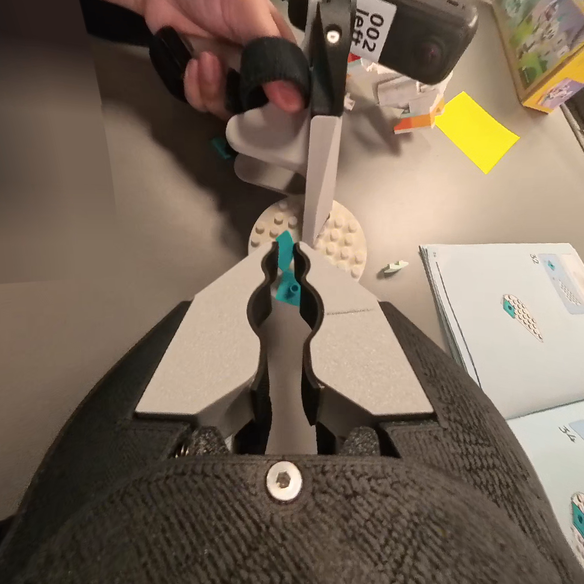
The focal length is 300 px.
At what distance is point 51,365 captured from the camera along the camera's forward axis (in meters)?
0.143

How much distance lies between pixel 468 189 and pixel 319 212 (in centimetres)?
19.4

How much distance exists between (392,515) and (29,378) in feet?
0.535

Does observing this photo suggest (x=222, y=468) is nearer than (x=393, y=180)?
Yes

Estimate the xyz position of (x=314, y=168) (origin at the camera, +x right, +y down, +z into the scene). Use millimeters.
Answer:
(11, -62, 145)

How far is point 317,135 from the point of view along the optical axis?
14.2 centimetres

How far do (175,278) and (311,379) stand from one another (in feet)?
0.407

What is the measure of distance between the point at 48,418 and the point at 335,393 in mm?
141

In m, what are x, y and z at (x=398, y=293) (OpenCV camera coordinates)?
(0.075, -0.001, 0.213)

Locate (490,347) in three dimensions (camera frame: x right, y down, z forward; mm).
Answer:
(139, 37, 216)

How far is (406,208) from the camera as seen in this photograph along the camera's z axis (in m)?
0.239

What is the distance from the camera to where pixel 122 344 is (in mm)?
154

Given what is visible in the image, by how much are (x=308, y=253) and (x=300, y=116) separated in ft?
0.273

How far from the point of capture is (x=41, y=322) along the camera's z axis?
0.481ft

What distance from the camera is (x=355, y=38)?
0.196 meters

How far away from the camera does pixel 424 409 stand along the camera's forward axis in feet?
0.221

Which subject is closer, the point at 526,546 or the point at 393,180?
the point at 526,546

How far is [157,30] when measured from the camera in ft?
0.529

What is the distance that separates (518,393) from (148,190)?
0.904 feet

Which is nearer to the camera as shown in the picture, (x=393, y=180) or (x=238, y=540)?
(x=238, y=540)

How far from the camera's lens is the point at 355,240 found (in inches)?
6.41
